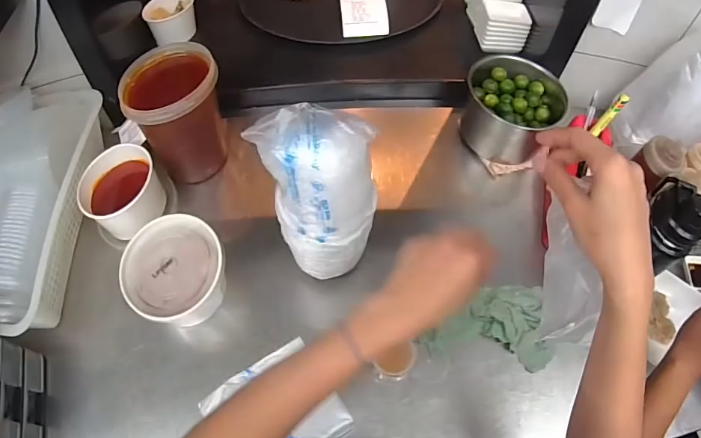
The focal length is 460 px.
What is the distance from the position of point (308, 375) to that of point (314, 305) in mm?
282

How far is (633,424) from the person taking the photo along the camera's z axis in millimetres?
289

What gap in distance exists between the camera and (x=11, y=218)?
0.531m

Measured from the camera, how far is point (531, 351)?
1.802ft

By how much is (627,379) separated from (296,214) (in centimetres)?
32.8

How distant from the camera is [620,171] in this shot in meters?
0.267

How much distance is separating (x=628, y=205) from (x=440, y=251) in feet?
0.549

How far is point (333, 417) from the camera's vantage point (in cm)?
52.2

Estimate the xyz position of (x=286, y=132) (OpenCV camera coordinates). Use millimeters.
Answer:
(-55, -75, 392)

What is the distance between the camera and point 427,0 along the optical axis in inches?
33.20

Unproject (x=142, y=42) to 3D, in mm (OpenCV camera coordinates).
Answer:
(-389, -337, 750)

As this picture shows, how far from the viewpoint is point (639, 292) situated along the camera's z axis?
10.26 inches

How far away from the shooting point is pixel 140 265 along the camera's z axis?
0.533m

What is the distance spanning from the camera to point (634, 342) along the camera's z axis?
0.268m

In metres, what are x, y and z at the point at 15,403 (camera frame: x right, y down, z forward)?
(-0.463, 0.216, 0.460)
